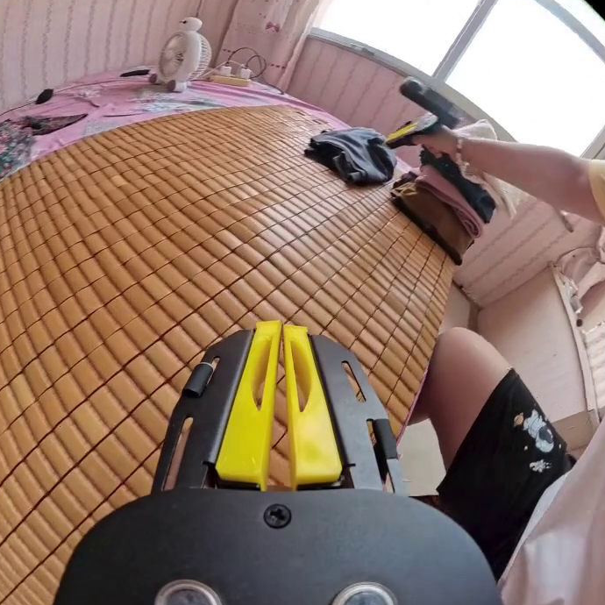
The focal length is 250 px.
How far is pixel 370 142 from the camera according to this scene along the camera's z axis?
61.0 centimetres

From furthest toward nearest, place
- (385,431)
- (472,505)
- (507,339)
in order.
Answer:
(507,339) > (472,505) > (385,431)

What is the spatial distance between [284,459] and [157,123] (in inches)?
27.98

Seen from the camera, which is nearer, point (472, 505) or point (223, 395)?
point (223, 395)

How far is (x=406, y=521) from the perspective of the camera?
40 mm

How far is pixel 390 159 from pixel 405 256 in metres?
0.351

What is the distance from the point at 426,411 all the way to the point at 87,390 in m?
0.449

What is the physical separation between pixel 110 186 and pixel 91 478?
39.4 centimetres

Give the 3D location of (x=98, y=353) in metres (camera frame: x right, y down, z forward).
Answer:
(-0.191, 0.045, 0.179)

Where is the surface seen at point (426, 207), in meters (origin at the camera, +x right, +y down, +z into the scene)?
(0.293, -0.227, 0.524)

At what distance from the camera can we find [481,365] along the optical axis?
0.996 ft

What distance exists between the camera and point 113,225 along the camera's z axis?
0.853 ft

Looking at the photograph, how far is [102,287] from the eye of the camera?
8.45 inches

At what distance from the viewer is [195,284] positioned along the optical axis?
25.8 cm

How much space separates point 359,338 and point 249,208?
0.249 m

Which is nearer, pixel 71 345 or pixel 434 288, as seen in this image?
pixel 71 345

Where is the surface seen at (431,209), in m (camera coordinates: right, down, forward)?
(0.306, -0.223, 0.521)

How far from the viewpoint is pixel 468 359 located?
1.047 ft

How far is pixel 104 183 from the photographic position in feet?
0.958

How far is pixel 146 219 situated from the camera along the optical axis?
284 mm

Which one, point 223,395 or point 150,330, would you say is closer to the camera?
point 223,395

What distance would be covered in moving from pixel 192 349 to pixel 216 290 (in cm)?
7.3

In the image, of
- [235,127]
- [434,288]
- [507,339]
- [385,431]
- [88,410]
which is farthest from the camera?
[507,339]
